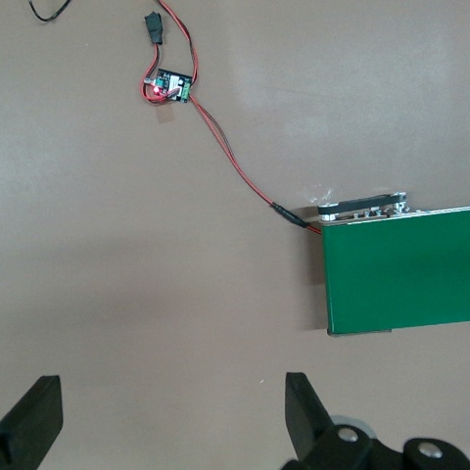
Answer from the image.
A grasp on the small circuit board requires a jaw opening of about 0.049 metres.
